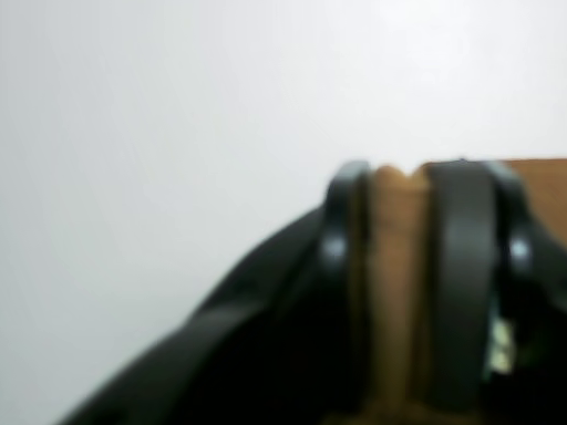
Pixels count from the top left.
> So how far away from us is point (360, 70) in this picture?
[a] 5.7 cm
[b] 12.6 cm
[b] 12.6 cm
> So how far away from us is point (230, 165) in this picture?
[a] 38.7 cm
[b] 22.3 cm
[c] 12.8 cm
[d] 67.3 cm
[c] 12.8 cm
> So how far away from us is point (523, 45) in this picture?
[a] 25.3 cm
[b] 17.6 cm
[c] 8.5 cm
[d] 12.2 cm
[d] 12.2 cm
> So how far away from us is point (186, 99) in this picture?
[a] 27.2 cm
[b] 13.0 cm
[b] 13.0 cm
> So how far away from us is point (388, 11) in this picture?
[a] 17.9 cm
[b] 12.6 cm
[b] 12.6 cm
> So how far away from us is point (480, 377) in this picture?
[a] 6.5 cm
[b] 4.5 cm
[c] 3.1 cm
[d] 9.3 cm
[d] 9.3 cm
